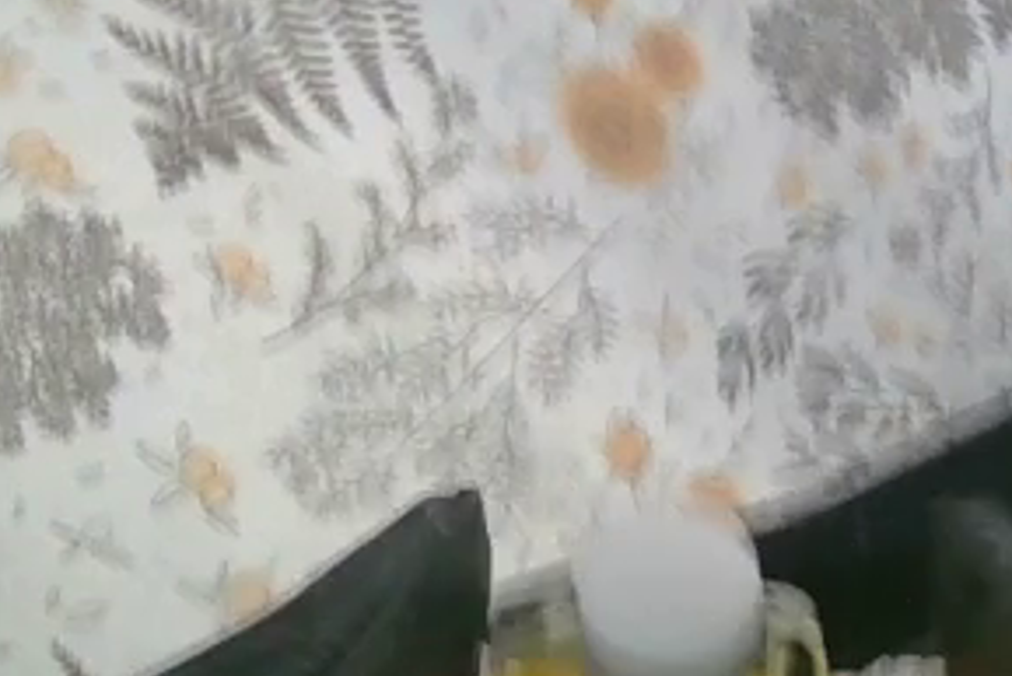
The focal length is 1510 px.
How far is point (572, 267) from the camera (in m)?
0.496
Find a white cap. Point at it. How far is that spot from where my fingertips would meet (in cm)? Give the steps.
Where the fingertips would meet: at (695, 528), depth ~ 14.9 cm
White cap: at (663, 569), depth ~ 12.5 cm
Ahead = object depth - fingertip depth = 12.5 - 14.9 = -2.4 cm
Right of the fingertips ~ -0.2 cm
Down from the fingertips ~ 0.0 cm
Straight-line distance = sqrt(ahead**2 + right**2 + down**2) = sqrt((-2.4)**2 + (-0.2)**2 + 0.0**2) = 2.4 cm
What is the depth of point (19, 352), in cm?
38.2
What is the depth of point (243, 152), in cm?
43.9
